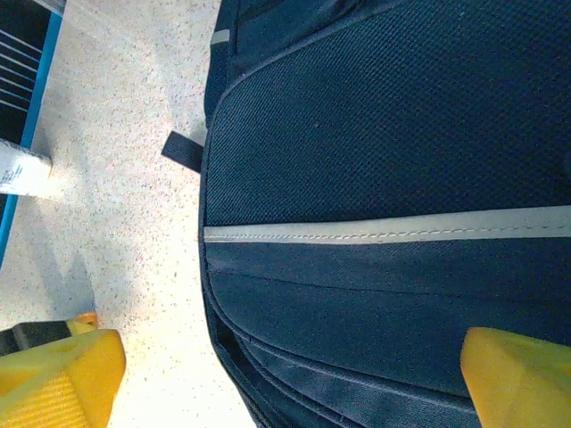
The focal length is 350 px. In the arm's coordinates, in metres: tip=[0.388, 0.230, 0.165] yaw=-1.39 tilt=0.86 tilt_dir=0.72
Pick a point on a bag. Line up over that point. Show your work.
Bag: at (375, 125)
Spot straight below the gripper: (364, 332)
Offset right in the picture ≈ 0.014 m
Offset up in the picture ≈ 0.083 m
Picture right, in the arm's axes = (cos(yaw), sin(yaw)) = (cos(-1.39), sin(-1.39)) = (0.180, -0.984)
Picture up, in the arm's axes = (-sin(yaw), cos(yaw)) = (0.984, 0.180)
Move = offset right · picture right + offset up · picture up = 0.014 · (0.180, -0.984) + 0.083 · (0.984, 0.180) = (0.084, 0.001) m
Goal = tip + move = (0.388, 0.230) + (0.084, 0.001) = (0.472, 0.231) m
Length of the move = √(0.084² + 0.001²) = 0.084 m
Lined up before moving (within 0.02 m)? 0.084 ≥ 0.02, so no
